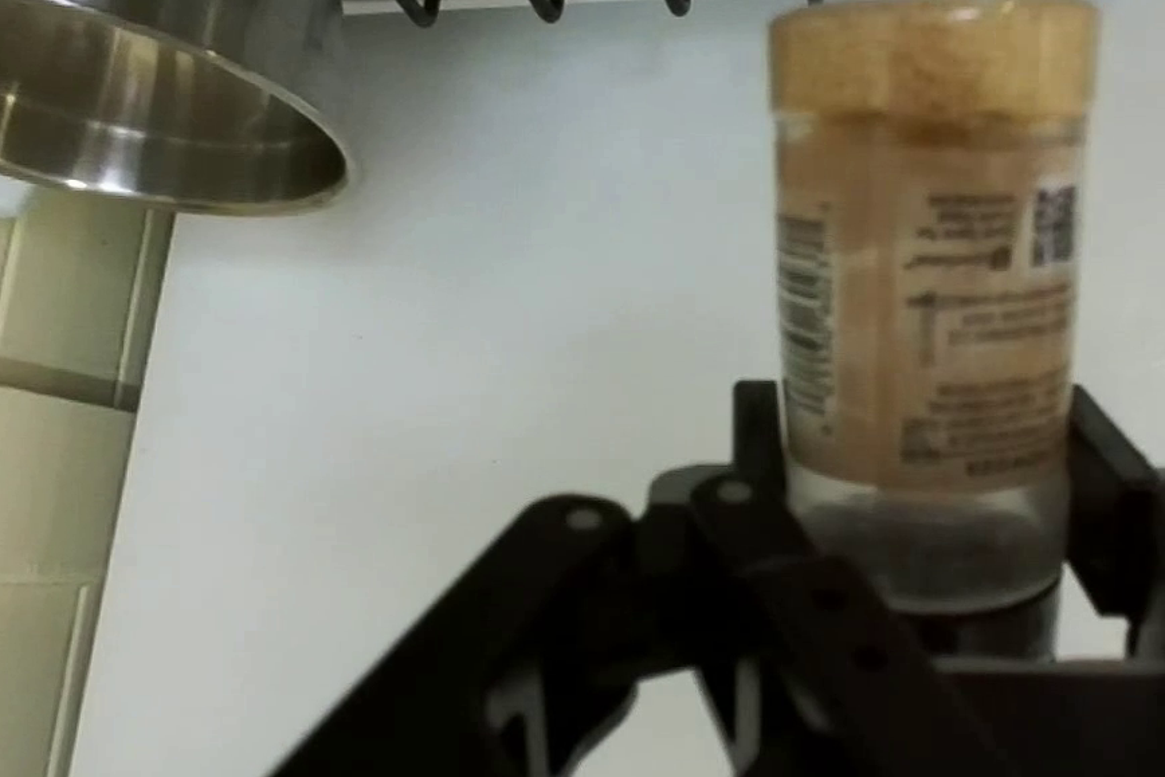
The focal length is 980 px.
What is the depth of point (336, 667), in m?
0.487
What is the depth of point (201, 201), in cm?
41.4
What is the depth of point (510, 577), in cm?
10.7
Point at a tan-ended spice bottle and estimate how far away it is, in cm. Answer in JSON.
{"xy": [934, 87], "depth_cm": 11.6}
